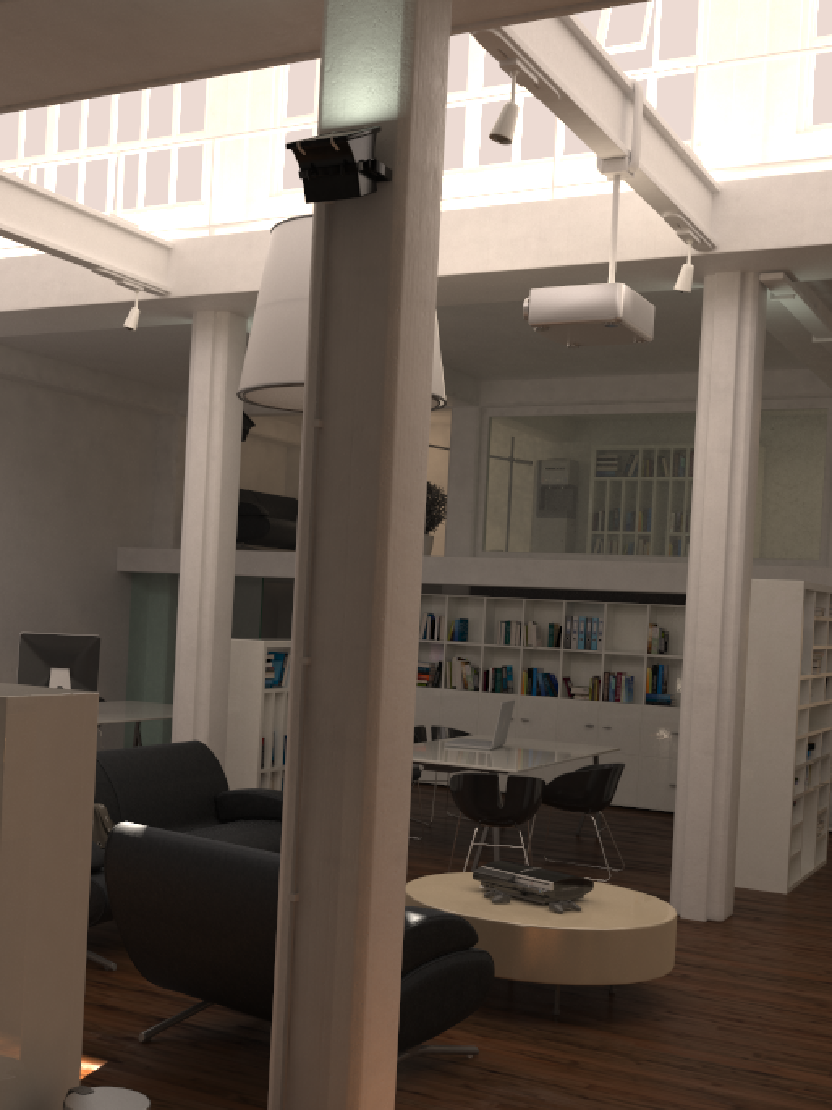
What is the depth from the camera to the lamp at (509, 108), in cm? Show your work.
Edges: (515, 71), (490, 139)
Actual span across the view ~ 35.5 cm
Span in pixels = sqrt((515 - 490)**2 + (139 - 71)**2) = 72 px
Focal length ~ 1440 px
Depth = focal length * actual span / span in pixels = 1440 * 35.5 / 72 = 710.0 cm
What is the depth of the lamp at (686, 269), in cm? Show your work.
Edges: (689, 243), (676, 291)
Actual span across the view ~ 34.7 cm
Span in pixels = sqrt((689 - 676)**2 + (291 - 243)**2) = 50 px
Depth = focal length * actual span / span in pixels = 1440 * 34.7 / 50 = 999.4 cm
